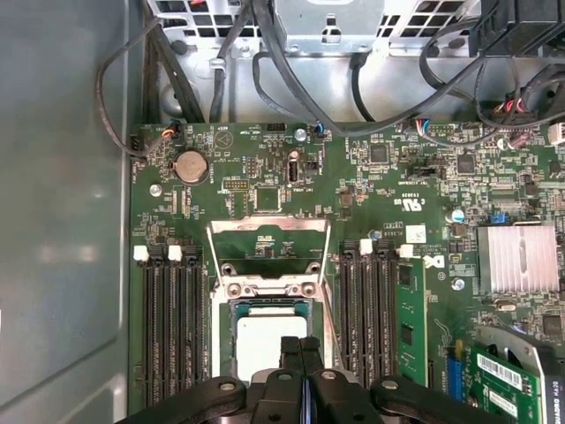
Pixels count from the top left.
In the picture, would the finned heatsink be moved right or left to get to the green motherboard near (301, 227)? Left.
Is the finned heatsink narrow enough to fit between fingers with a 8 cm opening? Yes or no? Yes.
